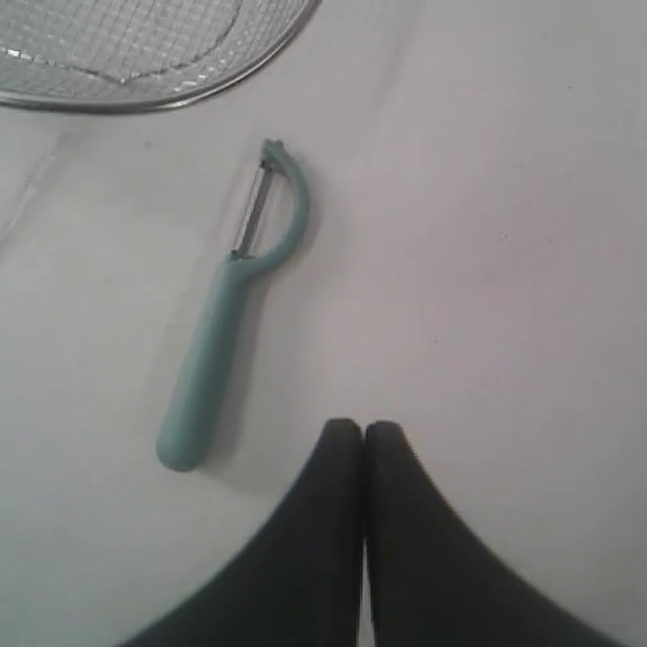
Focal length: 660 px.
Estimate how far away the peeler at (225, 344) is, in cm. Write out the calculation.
Actual size ≈ 15.6 cm
Endpoints: (180, 471), (293, 161)
Size in the image = √((293 − 180)² + (471 − 161)²) = 330 px
Depth = focal length × actual size / size in the image = 660 × 15.6 / 330 = 31.2 cm
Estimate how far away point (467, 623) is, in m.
0.062
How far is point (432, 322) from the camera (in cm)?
33.1
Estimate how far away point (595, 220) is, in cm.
34.6
